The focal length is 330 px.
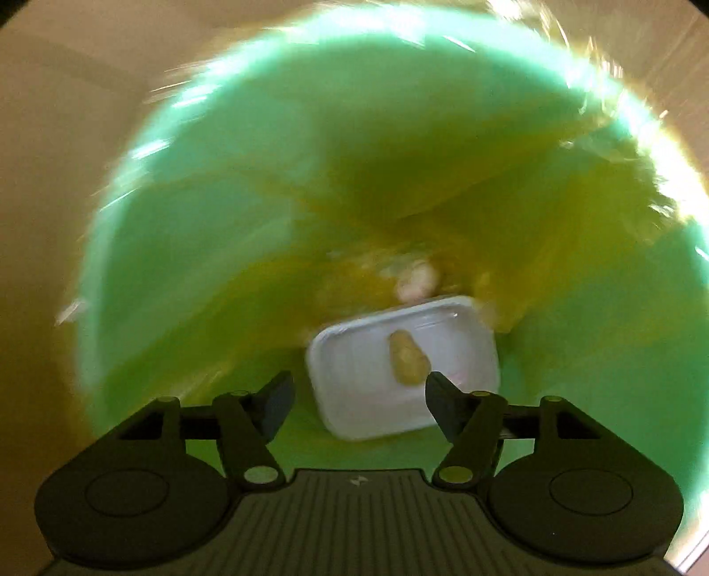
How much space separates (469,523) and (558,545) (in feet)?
0.052

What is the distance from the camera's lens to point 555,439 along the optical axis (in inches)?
2.38

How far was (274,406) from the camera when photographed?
9.8 centimetres

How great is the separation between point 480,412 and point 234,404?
0.218 feet

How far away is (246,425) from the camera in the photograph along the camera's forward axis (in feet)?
0.239

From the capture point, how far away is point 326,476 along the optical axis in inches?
2.19

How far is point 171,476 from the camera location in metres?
0.048

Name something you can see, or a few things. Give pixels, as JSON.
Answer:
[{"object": "green-lined bin", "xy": [221, 177]}, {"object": "white foam tray", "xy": [354, 398]}]

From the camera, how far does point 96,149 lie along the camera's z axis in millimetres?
112

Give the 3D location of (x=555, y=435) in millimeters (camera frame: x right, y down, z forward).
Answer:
(45, 31, 62)

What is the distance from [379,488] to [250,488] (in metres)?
0.024

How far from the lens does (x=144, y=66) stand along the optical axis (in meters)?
0.102

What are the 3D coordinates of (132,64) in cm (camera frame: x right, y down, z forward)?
(-10.8, -11.2, 9.6)

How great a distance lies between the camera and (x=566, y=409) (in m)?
0.072

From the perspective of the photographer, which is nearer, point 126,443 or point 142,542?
point 142,542
